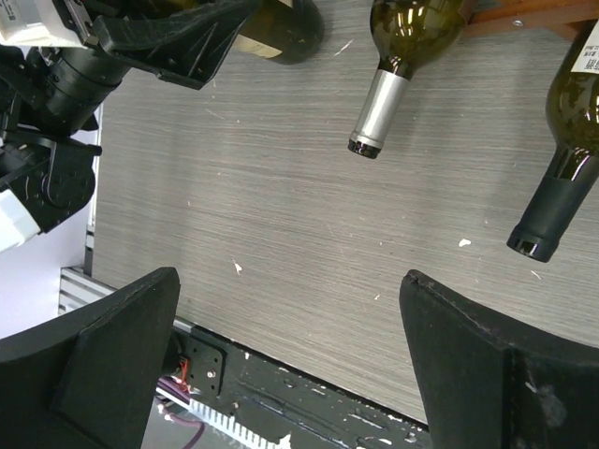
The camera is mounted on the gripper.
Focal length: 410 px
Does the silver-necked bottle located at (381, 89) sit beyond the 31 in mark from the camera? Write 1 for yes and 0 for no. 0
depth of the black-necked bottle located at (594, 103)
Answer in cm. 24.5 cm
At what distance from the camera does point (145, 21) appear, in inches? 10.6 in
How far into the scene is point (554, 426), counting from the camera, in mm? 62 mm
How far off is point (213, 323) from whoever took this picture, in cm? 55.7 cm
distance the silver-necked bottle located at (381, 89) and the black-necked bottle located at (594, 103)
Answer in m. 0.143 m
